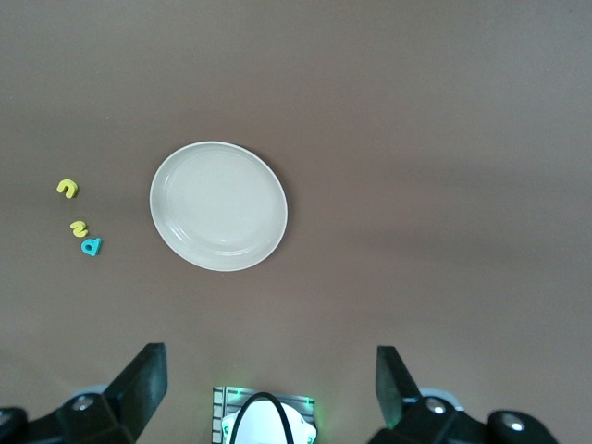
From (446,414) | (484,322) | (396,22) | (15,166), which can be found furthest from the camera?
(484,322)

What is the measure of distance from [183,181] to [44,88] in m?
0.22

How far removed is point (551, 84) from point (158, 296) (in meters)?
0.65

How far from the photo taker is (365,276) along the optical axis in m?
0.57

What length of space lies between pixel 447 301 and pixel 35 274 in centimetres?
68.9

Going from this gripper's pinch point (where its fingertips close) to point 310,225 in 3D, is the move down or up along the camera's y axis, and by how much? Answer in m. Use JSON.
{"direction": "up", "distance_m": 0.057}

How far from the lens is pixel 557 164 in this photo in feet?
1.59

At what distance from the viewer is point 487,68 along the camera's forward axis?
0.44 meters

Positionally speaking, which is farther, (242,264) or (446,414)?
(242,264)

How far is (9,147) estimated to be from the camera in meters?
0.52

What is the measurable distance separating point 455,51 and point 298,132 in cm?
21.9

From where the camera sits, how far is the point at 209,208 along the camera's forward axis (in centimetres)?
53.2

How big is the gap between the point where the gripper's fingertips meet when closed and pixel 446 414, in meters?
0.08

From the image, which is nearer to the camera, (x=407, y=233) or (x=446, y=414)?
(x=446, y=414)

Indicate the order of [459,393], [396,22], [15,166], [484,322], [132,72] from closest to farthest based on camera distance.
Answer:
[396,22] → [132,72] → [15,166] → [484,322] → [459,393]

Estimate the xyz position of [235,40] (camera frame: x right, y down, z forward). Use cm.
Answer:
(-7.9, -23.0, 44.6)

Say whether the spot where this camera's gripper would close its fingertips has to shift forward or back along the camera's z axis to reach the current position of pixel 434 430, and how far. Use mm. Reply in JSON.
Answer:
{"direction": "back", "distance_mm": 69}

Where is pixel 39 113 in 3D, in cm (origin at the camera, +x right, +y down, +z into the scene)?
(-36.1, -15.4, 49.4)

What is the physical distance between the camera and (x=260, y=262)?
1.866ft

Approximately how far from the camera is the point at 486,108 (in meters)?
0.46

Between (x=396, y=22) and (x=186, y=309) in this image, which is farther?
(x=186, y=309)

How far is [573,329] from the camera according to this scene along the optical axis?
0.58 meters

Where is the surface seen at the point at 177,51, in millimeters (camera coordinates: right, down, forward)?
(-155, -220, 454)

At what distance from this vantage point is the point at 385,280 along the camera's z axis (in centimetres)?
56.9

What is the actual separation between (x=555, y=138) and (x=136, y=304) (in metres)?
0.69

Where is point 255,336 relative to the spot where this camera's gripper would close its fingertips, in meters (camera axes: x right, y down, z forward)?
(-0.064, 0.139, 0.465)

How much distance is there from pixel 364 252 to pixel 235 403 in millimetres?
410
